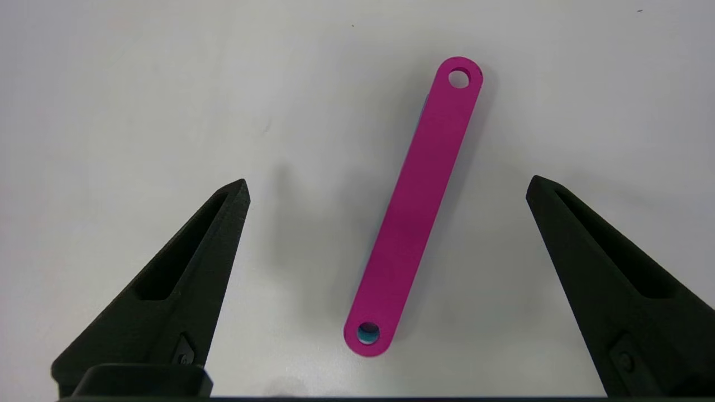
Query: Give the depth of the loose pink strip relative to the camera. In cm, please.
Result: around 15.0 centimeters
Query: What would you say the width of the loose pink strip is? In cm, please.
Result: around 2.0 centimeters
